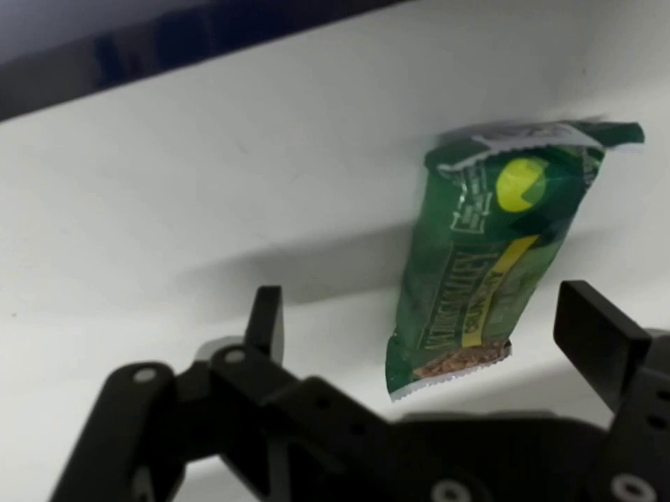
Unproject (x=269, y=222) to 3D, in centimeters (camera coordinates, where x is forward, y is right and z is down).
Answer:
(14.4, -1.9, -0.8)

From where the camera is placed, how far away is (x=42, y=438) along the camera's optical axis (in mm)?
206

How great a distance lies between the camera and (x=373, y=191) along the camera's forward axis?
14.5 centimetres

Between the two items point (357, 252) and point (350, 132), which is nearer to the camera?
point (350, 132)

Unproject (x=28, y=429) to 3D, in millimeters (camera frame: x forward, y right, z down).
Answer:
(198, -120, 70)

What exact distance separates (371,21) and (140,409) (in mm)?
90

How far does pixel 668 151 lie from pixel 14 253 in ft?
0.641

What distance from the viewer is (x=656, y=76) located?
140mm

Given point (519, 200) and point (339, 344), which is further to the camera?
point (339, 344)

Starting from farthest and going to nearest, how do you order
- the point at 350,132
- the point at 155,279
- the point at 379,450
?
the point at 155,279 > the point at 350,132 > the point at 379,450

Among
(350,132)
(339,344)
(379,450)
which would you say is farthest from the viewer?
(339,344)

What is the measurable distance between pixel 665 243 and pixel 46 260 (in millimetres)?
223

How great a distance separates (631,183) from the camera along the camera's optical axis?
0.567 ft

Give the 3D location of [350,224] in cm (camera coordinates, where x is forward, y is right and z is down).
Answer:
(15.3, 0.4, -0.8)

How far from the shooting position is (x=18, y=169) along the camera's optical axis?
112 mm

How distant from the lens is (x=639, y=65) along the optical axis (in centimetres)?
13.5

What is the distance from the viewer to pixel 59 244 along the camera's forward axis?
0.131 metres

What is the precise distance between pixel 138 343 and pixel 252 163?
0.274 feet

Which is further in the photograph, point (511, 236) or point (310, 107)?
point (511, 236)

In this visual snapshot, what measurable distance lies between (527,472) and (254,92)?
0.090m

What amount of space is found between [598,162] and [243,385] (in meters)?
0.106

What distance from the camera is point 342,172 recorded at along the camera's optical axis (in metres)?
0.136

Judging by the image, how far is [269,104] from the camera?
0.115m
